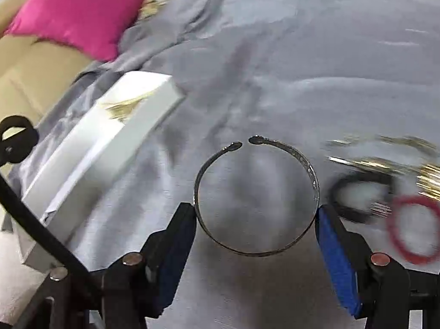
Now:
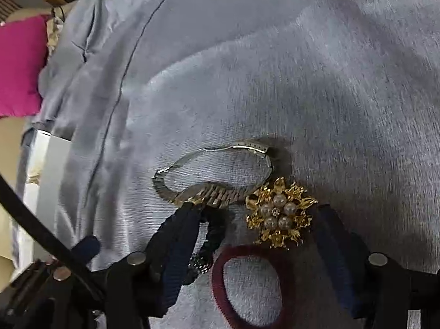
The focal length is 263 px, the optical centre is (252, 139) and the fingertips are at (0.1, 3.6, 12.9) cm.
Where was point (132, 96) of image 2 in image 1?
[267, 86]
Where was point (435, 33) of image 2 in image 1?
out of view
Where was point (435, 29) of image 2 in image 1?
out of view
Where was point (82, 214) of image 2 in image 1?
[190, 159]
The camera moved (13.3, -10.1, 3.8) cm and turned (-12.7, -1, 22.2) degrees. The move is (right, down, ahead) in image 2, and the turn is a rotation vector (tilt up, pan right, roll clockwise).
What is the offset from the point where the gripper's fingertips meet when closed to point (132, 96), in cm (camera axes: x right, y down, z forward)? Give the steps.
Match in image 1: (267, 86)
Lens distortion: too large to triangulate
Depth by eye ≈ 29.5 cm
Right of the camera ≈ -14.7 cm
Down from the camera ≈ -5.2 cm
Offset = (right, down, depth) − fingertips = (-14.7, -5.2, 29.5) − (0.1, 3.6, 12.9) = (-14.8, -8.8, 16.6) cm
Would the fingertips close on that exact spot? no
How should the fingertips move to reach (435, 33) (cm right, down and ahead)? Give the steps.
Match in image 1: out of view, so can't triangulate
Depth by eye ≈ 12.1 cm
Right of the camera ≈ 11.1 cm
Down from the camera ≈ -6.4 cm
Offset = (right, down, depth) − fingertips = (11.1, -6.4, 12.1) − (0.1, 3.6, 12.9) = (11.0, -10.0, -0.8) cm
Would the fingertips close on that exact spot? no
